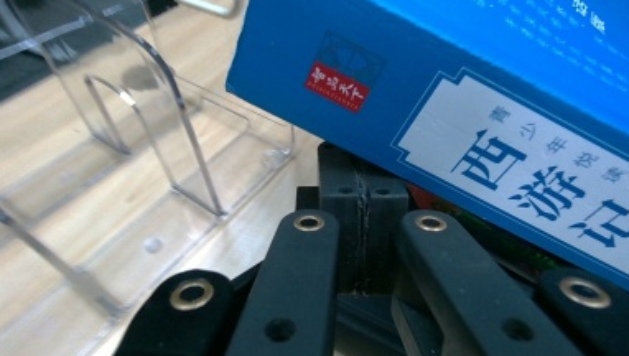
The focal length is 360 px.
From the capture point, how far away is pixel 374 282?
9.3 centimetres

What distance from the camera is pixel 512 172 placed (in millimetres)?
83

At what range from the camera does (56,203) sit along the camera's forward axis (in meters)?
0.249

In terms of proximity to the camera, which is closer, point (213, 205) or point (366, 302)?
point (366, 302)

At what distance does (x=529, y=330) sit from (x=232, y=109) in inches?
11.74

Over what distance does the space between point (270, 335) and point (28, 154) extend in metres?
0.316

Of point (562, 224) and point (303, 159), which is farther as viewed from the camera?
point (303, 159)

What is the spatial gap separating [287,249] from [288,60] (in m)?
0.042

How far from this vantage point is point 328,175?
0.311ft

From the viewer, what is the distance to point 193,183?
0.245 meters

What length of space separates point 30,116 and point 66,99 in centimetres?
3.0

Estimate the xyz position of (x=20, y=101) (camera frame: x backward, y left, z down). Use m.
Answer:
(-0.323, 0.261, -0.068)

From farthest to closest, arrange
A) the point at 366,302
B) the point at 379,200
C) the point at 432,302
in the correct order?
the point at 366,302 → the point at 379,200 → the point at 432,302

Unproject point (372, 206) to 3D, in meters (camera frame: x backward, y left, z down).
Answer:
(-0.086, -0.014, 0.007)

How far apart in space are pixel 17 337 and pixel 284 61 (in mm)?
216

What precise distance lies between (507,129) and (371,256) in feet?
0.143

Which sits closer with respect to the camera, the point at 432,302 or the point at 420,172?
the point at 432,302

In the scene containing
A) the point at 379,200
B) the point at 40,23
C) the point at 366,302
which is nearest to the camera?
the point at 379,200

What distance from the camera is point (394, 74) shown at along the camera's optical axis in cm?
7.8

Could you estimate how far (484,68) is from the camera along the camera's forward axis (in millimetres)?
72

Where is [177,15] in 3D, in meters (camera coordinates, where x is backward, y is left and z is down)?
(-0.439, 0.168, -0.198)

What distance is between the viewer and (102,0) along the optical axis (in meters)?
0.254

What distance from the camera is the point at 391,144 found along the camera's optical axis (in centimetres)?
8.8
